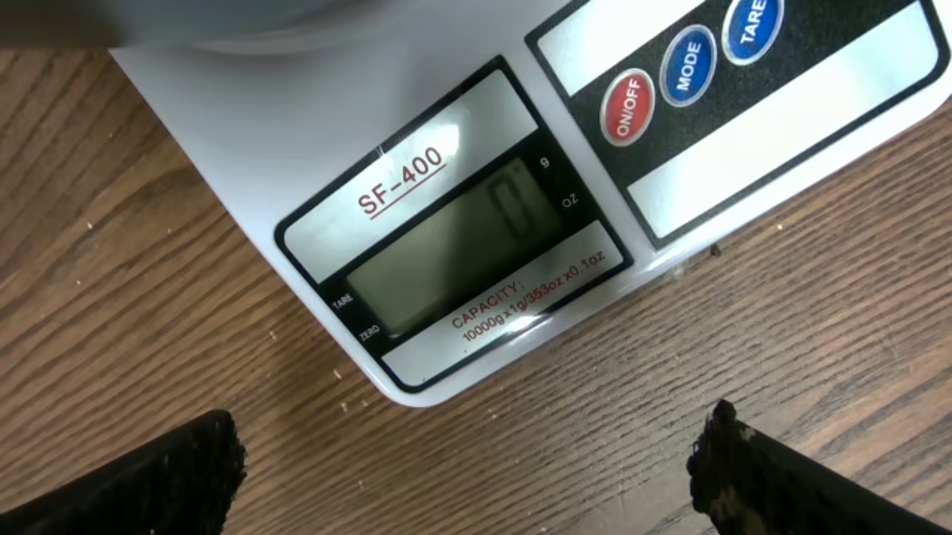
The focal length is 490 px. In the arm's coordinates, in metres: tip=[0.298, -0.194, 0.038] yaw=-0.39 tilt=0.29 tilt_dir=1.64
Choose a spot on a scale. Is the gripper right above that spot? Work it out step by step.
Scale: pixel (473, 158)
Going straight down, the gripper lands at: (489, 375)
Gap right in the image ≈ -0.004 m
Gap up in the image ≈ 0.055 m
Image right, in the arm's axes = (cos(yaw), sin(yaw)) = (cos(-0.39), sin(-0.39)) = (0.925, -0.380)
Image up, in the arm's axes = (-sin(yaw), cos(yaw)) = (0.380, 0.925)
Move = gap right · image right + gap up · image up = -0.004 · (0.925, -0.380) + 0.055 · (0.380, 0.925) = (0.017, 0.052) m
Target = tip + move = (0.298, -0.194) + (0.017, 0.052) = (0.315, -0.142) m
Length of the move = √(0.017² + 0.052²) = 0.055 m
Lined up (within 0.02 m)? 0.055 ≥ 0.02, so no
